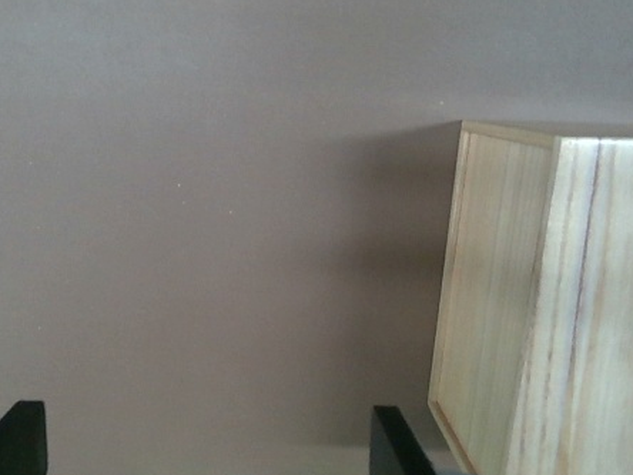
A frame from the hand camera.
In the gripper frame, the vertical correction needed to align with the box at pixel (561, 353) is 0.06 m down.
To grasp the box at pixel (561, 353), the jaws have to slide right.
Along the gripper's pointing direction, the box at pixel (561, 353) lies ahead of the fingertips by 0.27 m.
